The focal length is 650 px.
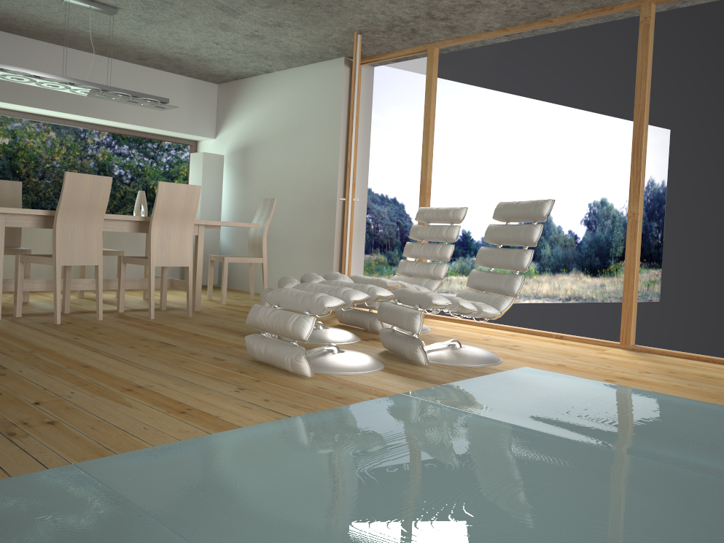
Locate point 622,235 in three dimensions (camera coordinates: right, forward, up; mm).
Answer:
(1848, 4572, 259)

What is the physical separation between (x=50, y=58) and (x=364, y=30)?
327cm

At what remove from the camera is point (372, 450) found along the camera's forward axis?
6.92 ft

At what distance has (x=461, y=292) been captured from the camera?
4094 mm

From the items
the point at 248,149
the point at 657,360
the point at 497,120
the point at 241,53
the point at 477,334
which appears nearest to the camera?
the point at 657,360

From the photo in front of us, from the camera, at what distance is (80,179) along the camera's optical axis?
4.34 m

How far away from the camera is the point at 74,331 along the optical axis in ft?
13.3

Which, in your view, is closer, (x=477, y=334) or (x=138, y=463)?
(x=138, y=463)

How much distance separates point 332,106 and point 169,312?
8.60ft

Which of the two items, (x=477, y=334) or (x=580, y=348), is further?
(x=477, y=334)

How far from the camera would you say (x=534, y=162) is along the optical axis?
5.04 metres

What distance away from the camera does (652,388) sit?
328 cm

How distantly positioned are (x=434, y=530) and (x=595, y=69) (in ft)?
13.4

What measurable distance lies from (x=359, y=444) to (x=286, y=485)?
43 centimetres

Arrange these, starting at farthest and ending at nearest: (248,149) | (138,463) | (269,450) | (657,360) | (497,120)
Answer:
(248,149), (497,120), (657,360), (269,450), (138,463)

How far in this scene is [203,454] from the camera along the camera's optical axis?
6.53ft

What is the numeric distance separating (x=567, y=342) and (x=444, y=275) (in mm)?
1021

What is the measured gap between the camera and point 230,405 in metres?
2.56

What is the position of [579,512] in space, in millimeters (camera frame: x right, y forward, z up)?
(568, 1709, -628)

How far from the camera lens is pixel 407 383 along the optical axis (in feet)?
10.2

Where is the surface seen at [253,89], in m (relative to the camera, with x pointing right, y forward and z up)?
(-1.24, 7.30, 2.08)

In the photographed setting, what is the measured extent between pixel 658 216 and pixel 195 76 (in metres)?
5.35

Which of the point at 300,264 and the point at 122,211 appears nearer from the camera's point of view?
the point at 300,264
